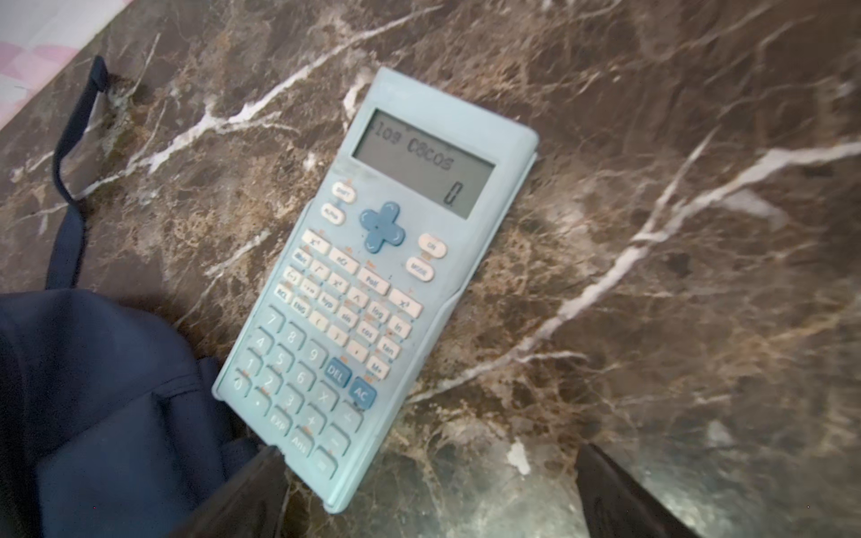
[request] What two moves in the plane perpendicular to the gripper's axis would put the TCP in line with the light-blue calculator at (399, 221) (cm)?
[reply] It's 1.0 cm to the left and 4.7 cm up.
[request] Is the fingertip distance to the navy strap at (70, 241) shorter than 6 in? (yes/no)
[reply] no
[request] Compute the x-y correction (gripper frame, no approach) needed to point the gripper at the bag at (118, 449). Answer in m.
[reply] To center the bag at (118, 449) on the tool axis, the gripper moves 0.118 m to the left and 0.022 m down.
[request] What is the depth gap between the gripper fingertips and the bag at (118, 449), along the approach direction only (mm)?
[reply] About 14 mm.
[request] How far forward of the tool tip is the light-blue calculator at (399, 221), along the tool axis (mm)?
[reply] Around 62 mm to go.
